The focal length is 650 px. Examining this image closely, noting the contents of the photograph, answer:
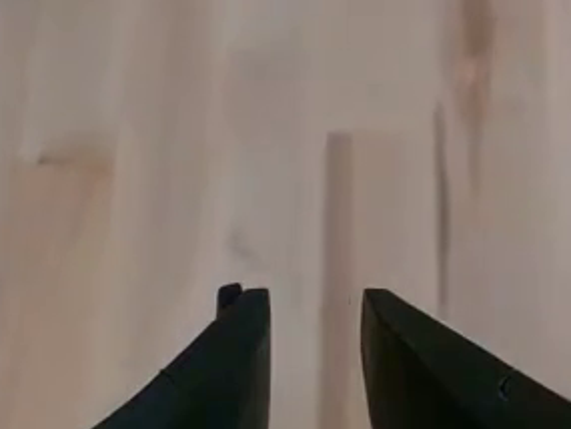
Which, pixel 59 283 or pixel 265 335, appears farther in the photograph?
pixel 59 283

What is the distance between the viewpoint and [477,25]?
267 millimetres

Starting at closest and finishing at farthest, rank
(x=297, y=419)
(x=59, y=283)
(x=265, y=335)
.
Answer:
(x=265, y=335) < (x=297, y=419) < (x=59, y=283)

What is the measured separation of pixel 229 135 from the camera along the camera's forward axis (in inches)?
10.49

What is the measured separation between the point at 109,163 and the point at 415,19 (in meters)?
0.140

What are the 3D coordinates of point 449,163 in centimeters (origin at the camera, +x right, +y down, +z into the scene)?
(6.3, -2.0, 25.5)

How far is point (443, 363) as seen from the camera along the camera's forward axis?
0.079m

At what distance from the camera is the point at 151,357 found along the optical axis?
249 millimetres

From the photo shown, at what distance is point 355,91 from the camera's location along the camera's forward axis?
0.265 meters

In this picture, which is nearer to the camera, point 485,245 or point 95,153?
point 485,245

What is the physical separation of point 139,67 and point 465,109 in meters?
0.136

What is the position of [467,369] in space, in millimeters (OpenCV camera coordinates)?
(21, 18, 78)

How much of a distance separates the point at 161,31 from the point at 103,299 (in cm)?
11.7

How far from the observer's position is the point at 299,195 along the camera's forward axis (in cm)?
25.8

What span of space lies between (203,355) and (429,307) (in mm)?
177

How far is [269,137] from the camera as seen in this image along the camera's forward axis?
0.264 meters

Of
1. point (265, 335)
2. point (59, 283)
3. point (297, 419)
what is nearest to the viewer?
point (265, 335)

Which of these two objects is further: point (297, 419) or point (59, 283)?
point (59, 283)

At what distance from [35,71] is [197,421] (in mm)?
254

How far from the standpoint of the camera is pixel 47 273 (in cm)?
26.1

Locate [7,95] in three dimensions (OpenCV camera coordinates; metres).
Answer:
(-0.122, -0.052, 0.280)

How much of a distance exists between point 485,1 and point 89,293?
20.0cm

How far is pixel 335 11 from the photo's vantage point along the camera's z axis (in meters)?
0.274
